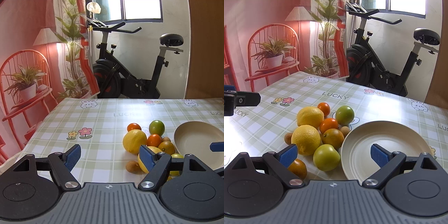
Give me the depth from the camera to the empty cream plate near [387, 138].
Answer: 27.7 centimetres, roughly.
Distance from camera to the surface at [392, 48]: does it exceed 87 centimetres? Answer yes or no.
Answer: Yes.
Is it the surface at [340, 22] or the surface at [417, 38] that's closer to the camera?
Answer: Looks like the surface at [417, 38].
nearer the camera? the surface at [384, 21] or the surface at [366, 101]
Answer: The surface at [366, 101] is nearer.
